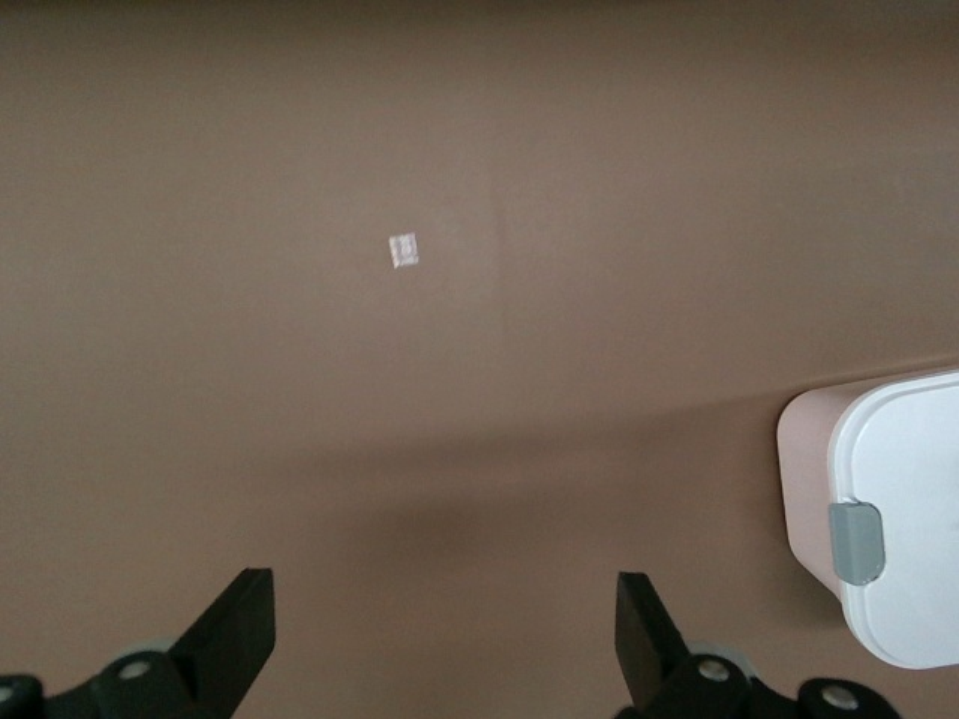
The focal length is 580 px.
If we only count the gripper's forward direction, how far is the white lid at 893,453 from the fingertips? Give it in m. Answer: 0.273
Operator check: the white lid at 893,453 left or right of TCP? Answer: right
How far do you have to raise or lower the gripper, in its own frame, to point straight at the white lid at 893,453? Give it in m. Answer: 0.028 down
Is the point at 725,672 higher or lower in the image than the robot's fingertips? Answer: lower
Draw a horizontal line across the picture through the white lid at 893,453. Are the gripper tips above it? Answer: no
